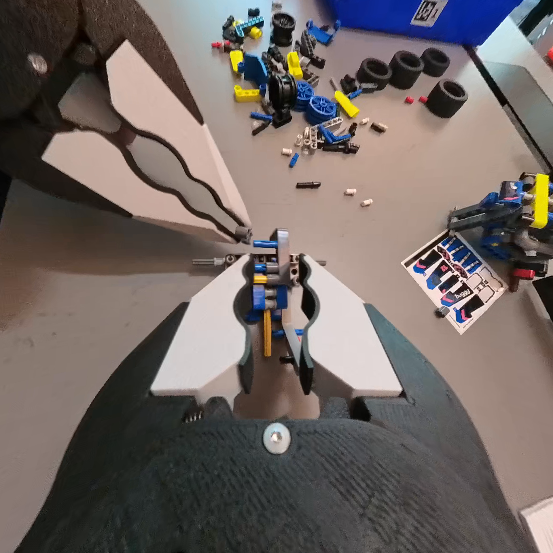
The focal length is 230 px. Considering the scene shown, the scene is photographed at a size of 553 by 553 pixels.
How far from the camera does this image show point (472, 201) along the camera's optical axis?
0.265 meters

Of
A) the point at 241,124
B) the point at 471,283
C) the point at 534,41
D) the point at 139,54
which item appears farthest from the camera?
the point at 534,41

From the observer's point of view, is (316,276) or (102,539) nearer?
(102,539)

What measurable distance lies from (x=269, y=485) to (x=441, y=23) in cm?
59.3

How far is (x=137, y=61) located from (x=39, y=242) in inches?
5.89

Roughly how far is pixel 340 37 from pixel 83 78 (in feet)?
1.271

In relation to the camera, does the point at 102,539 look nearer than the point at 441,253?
Yes

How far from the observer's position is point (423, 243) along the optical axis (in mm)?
232

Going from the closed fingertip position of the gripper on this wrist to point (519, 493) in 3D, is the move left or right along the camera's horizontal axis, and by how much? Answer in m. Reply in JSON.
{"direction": "right", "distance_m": 0.173}

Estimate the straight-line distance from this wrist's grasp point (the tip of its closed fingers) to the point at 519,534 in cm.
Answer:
13.4

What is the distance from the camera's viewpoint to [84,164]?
111mm

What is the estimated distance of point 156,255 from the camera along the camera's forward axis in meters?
0.183

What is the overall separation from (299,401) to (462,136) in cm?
38.2

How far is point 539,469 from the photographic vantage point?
6.83 inches

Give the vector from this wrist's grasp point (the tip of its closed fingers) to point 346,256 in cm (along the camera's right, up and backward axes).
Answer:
(6.4, 0.4, -6.0)

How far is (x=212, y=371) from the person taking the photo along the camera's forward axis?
6.7cm

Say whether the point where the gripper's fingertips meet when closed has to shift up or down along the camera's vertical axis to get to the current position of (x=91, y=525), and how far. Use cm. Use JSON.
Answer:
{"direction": "down", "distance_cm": 5.6}

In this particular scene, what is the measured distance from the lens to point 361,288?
0.667 ft

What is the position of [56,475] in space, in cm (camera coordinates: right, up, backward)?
(-12.3, -11.1, -12.9)

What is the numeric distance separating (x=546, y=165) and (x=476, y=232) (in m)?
0.201

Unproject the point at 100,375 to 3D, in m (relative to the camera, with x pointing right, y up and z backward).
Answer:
(-0.114, -0.064, -0.149)

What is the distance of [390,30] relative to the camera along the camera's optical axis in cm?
36.0

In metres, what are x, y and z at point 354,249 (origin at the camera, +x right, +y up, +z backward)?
(0.072, 0.025, -0.216)

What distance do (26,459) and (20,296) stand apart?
99mm

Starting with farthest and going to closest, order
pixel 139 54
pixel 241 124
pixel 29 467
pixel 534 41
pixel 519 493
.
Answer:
pixel 534 41
pixel 241 124
pixel 519 493
pixel 29 467
pixel 139 54

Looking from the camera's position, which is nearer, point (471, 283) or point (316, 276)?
point (316, 276)

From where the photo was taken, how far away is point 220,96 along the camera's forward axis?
0.841ft
